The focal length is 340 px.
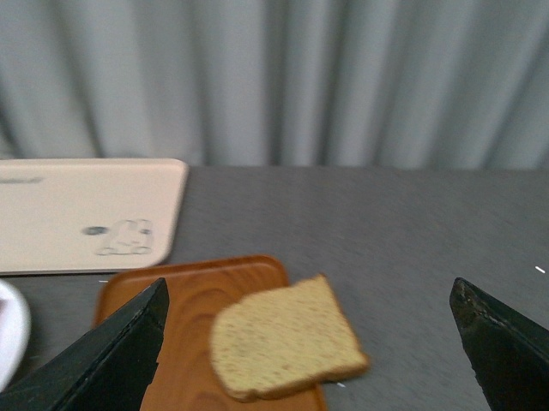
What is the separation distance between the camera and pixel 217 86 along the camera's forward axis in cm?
58.5

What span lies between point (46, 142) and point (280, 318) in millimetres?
525

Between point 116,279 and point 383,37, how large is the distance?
1.761ft

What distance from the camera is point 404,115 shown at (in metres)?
0.664

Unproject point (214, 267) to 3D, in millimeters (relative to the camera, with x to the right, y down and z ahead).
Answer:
(-79, 77, 452)

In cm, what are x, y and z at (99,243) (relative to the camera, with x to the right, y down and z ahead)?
(-24.7, 4.8, 47.8)

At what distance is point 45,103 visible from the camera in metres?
0.546

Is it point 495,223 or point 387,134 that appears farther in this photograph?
point 387,134

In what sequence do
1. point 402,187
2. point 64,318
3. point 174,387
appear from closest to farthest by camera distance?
point 174,387 → point 64,318 → point 402,187

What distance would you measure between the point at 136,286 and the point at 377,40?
20.47 inches

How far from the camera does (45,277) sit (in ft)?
1.401

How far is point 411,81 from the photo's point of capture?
626 mm

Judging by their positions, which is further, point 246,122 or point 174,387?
point 246,122

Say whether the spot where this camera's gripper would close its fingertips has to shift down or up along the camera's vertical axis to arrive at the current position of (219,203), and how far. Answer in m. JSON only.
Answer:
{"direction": "up", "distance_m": 0.033}

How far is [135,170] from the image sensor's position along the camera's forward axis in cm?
63.1

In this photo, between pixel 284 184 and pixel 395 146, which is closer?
pixel 284 184

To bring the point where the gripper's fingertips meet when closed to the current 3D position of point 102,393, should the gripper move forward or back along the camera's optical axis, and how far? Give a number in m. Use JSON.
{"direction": "back", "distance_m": 0.032}

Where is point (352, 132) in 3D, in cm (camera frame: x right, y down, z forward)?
(15.1, -15.0, 66.1)

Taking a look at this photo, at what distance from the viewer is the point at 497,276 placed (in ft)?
1.543

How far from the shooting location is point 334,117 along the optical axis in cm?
66.5

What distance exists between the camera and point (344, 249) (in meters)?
0.498

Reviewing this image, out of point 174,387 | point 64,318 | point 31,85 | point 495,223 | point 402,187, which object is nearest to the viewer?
point 174,387

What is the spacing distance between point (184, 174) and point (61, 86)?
0.233m

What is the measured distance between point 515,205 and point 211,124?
57.2 cm

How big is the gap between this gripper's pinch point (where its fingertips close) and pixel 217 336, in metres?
0.286

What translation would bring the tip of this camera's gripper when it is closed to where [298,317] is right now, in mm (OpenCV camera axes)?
(17, 93, 266)

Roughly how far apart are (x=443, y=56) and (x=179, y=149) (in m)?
0.490
